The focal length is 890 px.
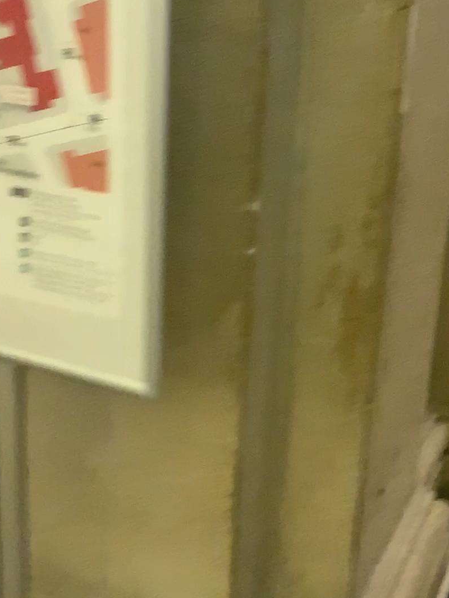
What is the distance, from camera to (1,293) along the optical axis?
130 cm

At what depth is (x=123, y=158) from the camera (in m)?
1.13

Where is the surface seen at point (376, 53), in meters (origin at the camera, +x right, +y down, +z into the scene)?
(0.25, -0.41, 1.45)

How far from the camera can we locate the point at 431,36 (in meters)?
1.56

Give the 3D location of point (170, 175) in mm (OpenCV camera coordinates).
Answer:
(-92, -210, 1514)

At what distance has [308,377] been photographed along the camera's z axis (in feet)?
5.58

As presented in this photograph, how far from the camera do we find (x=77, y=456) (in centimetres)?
178

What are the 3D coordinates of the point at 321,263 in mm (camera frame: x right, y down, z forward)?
(177, -64, 1615)

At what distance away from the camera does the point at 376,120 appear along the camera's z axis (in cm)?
149

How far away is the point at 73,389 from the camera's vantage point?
174 centimetres

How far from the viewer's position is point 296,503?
5.91 ft

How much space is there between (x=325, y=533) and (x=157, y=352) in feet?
1.74

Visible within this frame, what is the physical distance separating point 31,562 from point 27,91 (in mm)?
1087

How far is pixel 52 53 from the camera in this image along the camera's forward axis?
1140 millimetres
